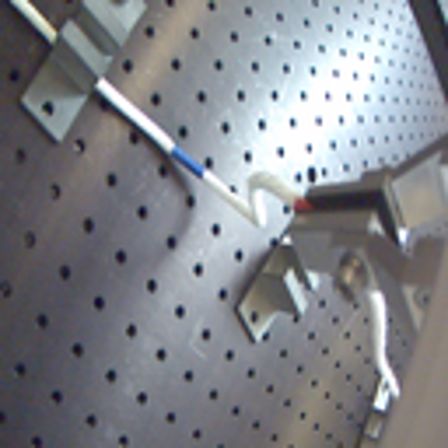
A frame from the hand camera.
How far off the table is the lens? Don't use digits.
twenty-one centimetres

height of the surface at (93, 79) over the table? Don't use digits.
two centimetres

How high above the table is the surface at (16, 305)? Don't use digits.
zero centimetres

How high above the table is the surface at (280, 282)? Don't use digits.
two centimetres

